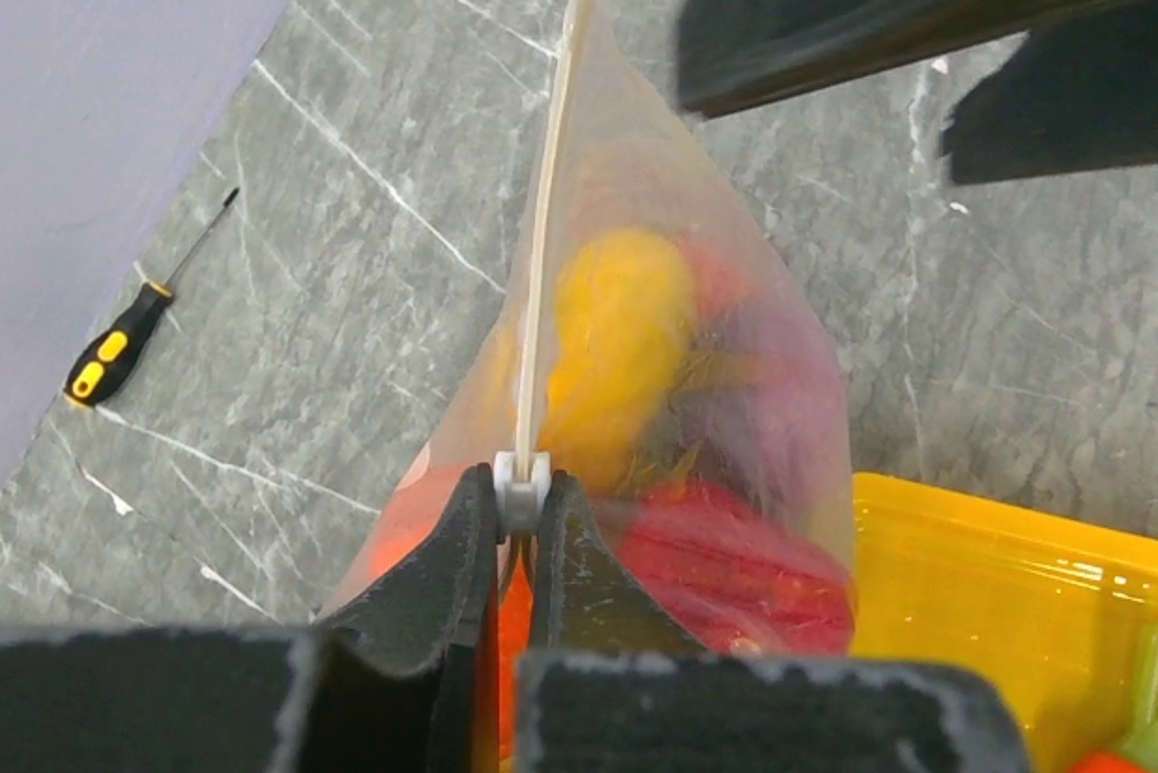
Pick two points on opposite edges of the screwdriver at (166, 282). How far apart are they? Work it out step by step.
Actual size ≈ 15.9 cm
Endpoints: (76, 403), (238, 187)
Apparent size = sqrt((238 - 76)^2 + (403 - 187)^2) = 270 px
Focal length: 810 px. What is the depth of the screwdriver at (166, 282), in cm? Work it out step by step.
Distance from the camera = focal length * actual size / apparent size = 810 * 15.9 / 270 = 47.7 cm
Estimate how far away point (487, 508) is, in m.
0.120
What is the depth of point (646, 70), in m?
0.430
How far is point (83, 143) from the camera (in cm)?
45.6
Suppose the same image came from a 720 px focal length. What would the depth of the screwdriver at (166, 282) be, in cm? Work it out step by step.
Distance from the camera = focal length * actual size / apparent size = 720 * 15.9 / 270 = 42.4 cm
